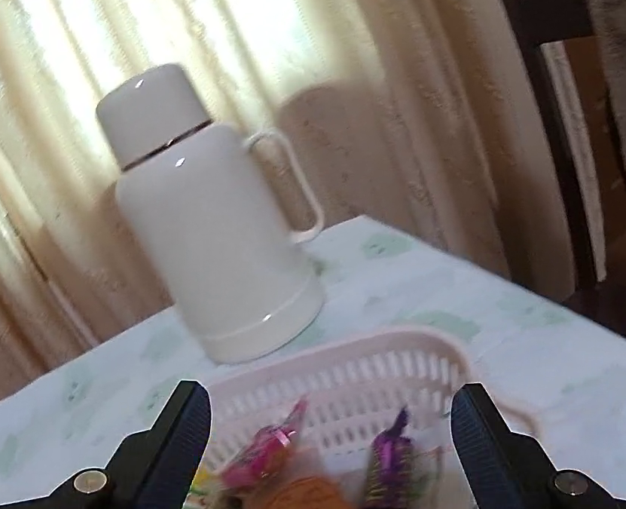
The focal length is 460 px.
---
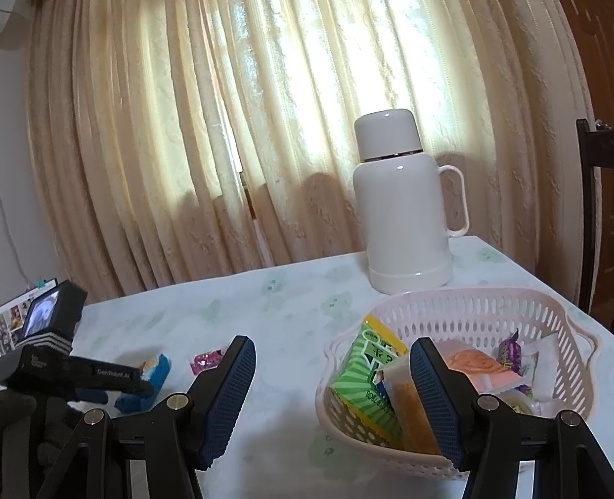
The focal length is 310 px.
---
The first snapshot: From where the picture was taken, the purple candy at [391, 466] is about 165 millimetres away.
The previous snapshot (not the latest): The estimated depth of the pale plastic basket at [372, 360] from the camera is 208 millimetres.
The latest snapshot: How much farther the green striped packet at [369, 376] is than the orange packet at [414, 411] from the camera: 32 millimetres.
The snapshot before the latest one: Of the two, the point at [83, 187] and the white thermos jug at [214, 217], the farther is the point at [83, 187].
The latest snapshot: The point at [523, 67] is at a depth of 747 millimetres.
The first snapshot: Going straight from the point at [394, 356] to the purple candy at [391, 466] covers 53 millimetres.
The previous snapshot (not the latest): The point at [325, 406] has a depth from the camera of 217 millimetres.
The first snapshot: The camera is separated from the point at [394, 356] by 203 millimetres.
